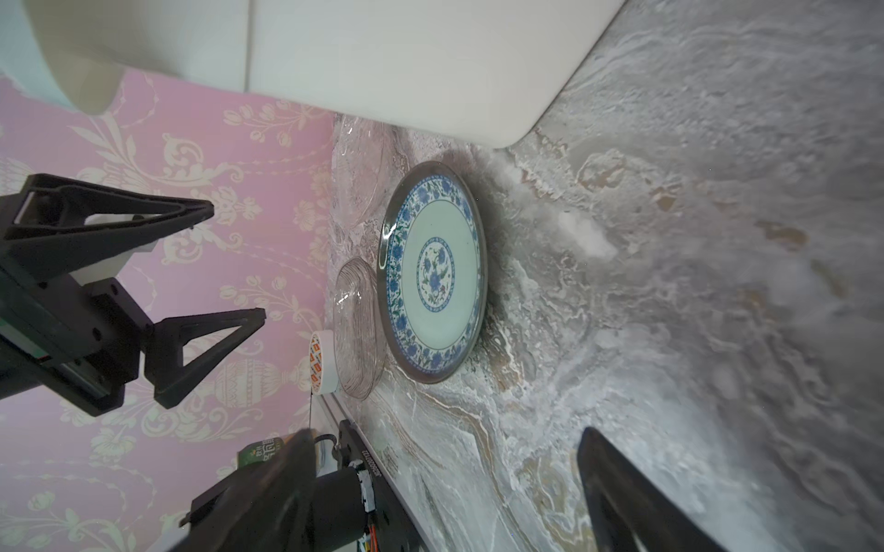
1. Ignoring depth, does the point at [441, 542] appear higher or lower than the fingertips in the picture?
Lower.
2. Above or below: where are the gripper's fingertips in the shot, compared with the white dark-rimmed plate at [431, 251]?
Below.
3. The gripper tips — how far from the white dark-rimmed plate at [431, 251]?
166 mm.
